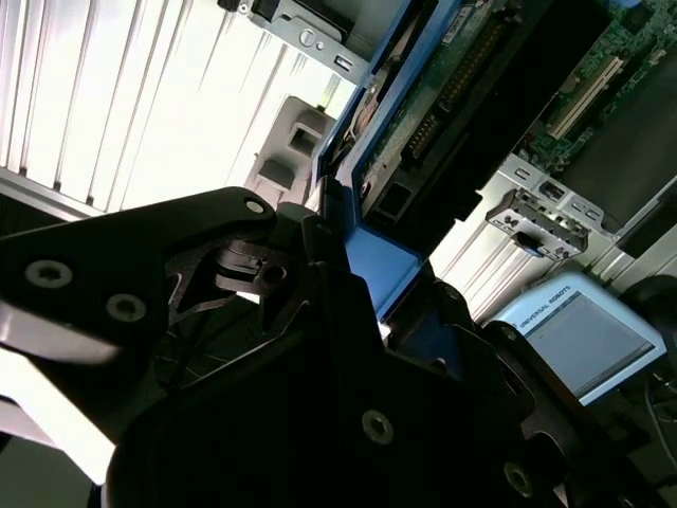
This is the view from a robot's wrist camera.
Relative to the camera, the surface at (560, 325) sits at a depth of 55 cm.
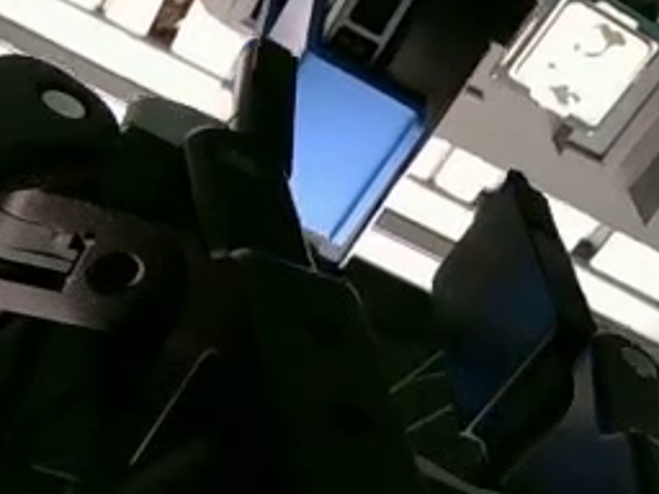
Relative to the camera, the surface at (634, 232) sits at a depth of 34 cm.
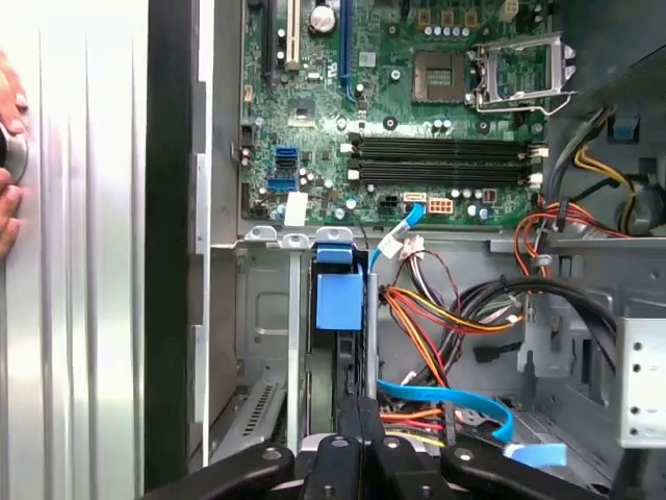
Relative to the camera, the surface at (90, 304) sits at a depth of 35 cm.
